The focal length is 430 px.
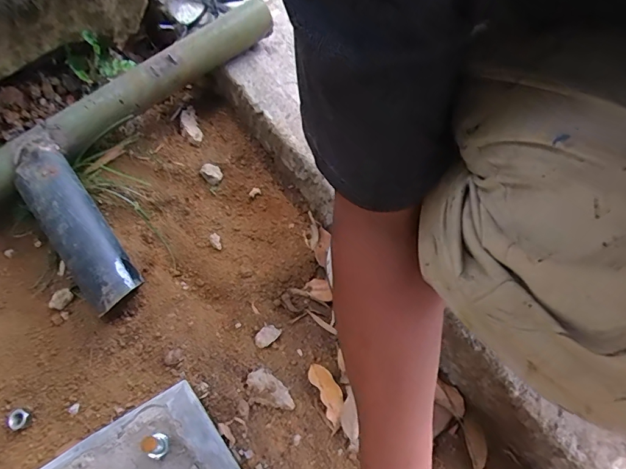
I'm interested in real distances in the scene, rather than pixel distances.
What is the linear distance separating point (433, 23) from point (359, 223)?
0.565ft

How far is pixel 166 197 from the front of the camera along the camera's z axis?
0.626 m

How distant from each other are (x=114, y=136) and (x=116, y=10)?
0.583 feet

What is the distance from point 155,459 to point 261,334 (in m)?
0.201

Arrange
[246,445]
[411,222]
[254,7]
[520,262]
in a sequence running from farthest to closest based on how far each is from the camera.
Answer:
[254,7]
[246,445]
[411,222]
[520,262]

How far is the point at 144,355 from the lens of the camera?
1.714 ft

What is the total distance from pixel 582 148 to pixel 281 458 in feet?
1.469

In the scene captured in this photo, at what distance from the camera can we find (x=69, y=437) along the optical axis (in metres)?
0.468

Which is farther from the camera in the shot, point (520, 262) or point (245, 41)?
point (245, 41)

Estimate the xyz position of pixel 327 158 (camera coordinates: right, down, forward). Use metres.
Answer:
(0.008, -0.053, 0.311)

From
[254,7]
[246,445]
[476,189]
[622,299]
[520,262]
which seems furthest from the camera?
[254,7]

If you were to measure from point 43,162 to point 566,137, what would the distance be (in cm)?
54.7

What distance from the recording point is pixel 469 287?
21.5 cm

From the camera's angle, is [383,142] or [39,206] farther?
[39,206]

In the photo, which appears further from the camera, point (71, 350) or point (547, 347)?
point (71, 350)

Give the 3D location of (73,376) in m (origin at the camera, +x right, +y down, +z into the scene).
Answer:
(-0.298, 0.176, 0.500)

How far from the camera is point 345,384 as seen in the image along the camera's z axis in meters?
0.561

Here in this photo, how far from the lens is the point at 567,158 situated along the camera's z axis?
19.9 cm

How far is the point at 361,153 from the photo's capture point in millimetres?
276

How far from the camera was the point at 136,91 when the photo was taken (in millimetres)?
572

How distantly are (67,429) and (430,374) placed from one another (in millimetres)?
416

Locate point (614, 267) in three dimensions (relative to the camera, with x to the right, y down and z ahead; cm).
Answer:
(10.9, 1.3, 17.1)

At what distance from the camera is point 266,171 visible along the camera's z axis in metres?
0.662
